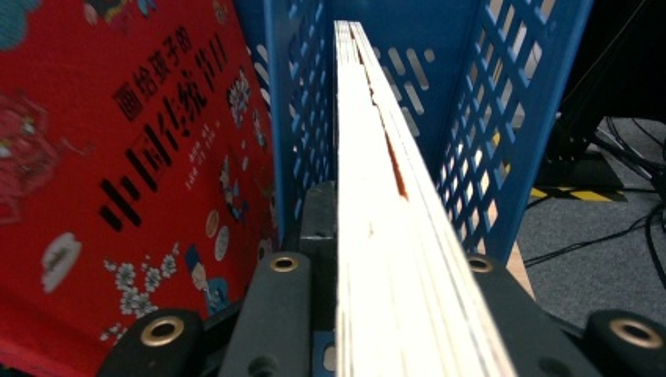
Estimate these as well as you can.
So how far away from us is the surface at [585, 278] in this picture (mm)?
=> Around 901 millimetres.
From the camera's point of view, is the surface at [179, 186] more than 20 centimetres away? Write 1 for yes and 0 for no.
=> 0
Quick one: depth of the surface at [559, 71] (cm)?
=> Around 9.4 centimetres.
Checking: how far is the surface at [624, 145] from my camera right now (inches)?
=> Around 49.4 inches.
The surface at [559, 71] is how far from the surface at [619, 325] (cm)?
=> Around 6.7 centimetres.
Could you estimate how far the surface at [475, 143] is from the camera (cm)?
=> Around 16.8 centimetres.
